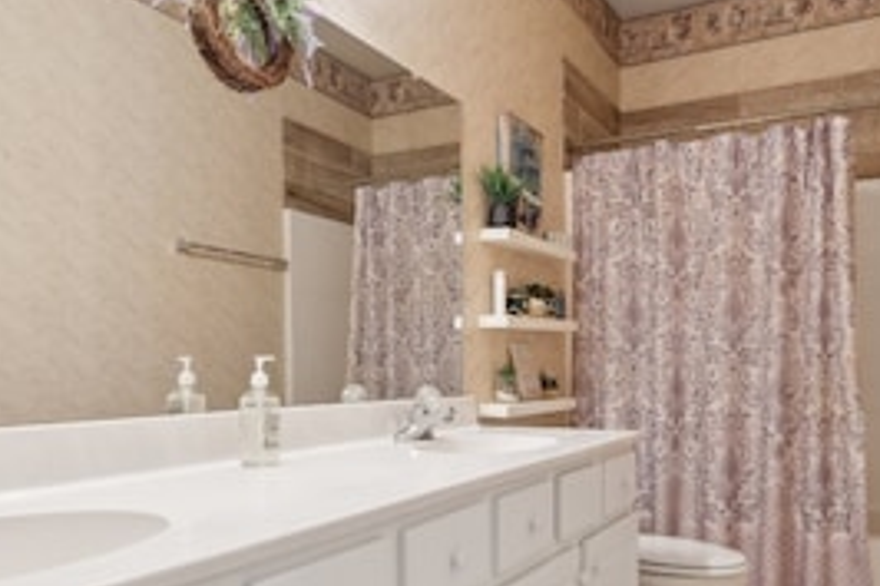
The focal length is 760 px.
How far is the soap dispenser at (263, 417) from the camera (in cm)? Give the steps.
Edge pixels: (258, 354), (263, 465)
True span ~ 20.4 cm
Apparent span = sqrt((263 - 258)**2 + (465 - 354)**2) = 111 px
Distance = focal length * true span / apparent span = 760 * 20.4 / 111 = 139.7 cm
